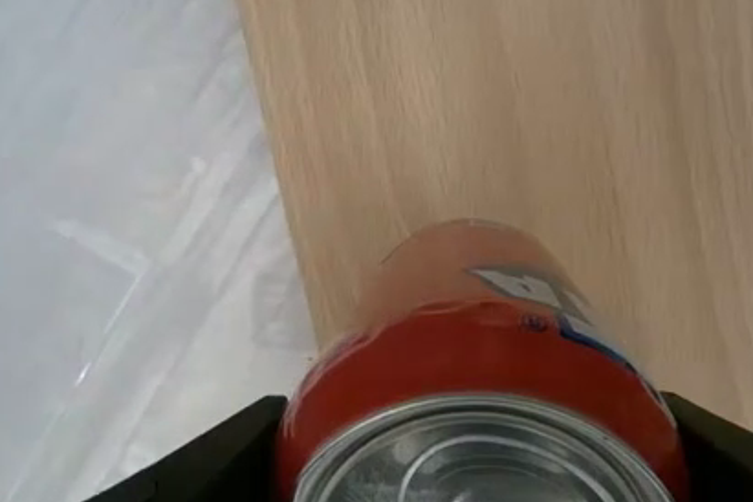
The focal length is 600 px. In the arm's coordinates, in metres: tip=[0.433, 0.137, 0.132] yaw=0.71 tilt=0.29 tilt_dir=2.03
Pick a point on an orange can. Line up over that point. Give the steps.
Orange can: at (484, 438)
Where the gripper would land: (452, 420)
Gap right in the image: about -0.002 m
Gap up in the image: about 0.006 m (as if seen from straight overhead; perspective puts the point's pixel below the landing spot)
Image right, in the arm's axes = (cos(yaw), sin(yaw)) = (cos(0.71), sin(0.71)) = (0.758, 0.652)
Image up, in the arm's axes = (-sin(yaw), cos(yaw)) = (-0.652, 0.758)
Move = gap right * image right + gap up * image up = -0.002 * (0.758, 0.652) + 0.006 * (-0.652, 0.758) = (-0.005, 0.003) m
Target = tip + move = (0.433, 0.137) + (-0.005, 0.003) = (0.428, 0.140) m
Distance to move = sqrt((-0.005)^2 + 0.003^2) = 0.006 m
Lined up before the move (within 0.02 m)? 0.006 < 0.02, so yes
